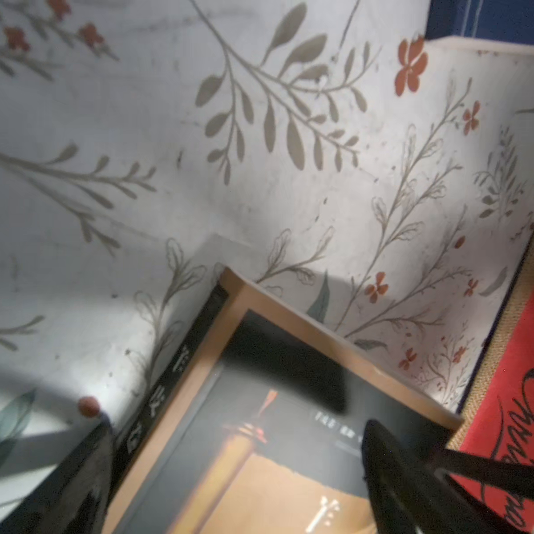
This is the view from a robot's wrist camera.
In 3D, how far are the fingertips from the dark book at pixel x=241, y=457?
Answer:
0.7 cm.
